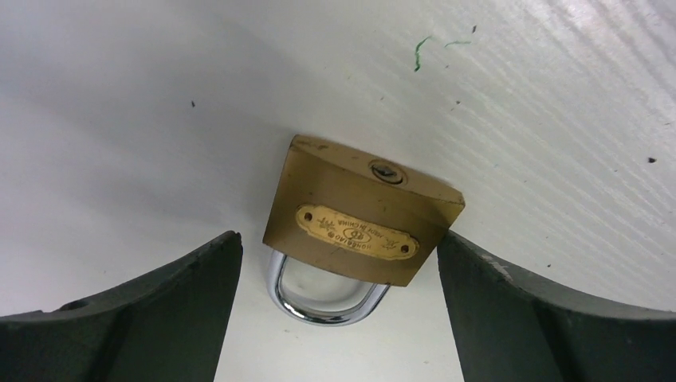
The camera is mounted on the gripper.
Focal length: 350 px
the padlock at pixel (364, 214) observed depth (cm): 12
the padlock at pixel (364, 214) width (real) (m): 0.06
